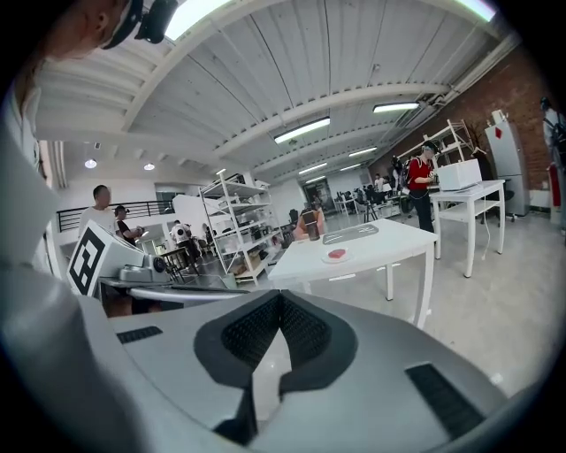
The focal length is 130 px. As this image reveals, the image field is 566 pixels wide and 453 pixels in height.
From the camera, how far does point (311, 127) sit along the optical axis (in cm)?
232.4

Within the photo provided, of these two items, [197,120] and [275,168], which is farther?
[275,168]

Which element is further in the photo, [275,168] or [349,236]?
[275,168]

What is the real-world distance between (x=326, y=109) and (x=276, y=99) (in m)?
1.209

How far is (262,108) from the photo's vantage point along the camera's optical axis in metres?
1.924

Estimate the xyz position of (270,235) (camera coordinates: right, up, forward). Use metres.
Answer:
(-0.301, -0.307, 3.294)

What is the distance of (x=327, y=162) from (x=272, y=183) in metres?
2.405

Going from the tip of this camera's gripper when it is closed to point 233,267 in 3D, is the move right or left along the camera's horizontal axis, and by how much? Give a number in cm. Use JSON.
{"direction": "left", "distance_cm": 94.5}

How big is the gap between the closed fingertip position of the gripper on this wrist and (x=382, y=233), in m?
0.816

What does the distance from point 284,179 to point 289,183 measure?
27.6cm

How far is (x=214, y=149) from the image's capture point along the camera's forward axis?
2643 millimetres

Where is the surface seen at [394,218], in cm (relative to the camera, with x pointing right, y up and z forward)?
(320.2, 15.2, 315.0)

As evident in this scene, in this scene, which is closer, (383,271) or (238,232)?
(383,271)

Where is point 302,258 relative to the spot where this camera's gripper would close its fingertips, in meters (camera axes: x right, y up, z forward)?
(0.122, -0.144, 0.621)

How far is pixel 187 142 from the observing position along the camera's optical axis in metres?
2.019

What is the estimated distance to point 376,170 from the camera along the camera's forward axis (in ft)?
15.758

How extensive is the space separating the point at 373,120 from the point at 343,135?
1.025m

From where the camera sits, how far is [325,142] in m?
3.760

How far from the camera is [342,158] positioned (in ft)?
16.109

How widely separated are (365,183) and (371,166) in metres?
0.925

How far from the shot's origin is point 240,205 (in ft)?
7.980

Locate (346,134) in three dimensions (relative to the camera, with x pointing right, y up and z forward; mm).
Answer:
(2000, 2771, 3508)

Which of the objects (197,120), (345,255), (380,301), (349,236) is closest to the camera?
(345,255)

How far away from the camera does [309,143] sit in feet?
12.573

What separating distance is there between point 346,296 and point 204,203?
2.626 metres

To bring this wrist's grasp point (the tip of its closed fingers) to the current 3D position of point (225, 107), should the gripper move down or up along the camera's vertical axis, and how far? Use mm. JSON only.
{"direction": "up", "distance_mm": 1908}

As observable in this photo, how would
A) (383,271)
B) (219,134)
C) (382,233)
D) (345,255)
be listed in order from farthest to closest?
(219,134), (383,271), (382,233), (345,255)
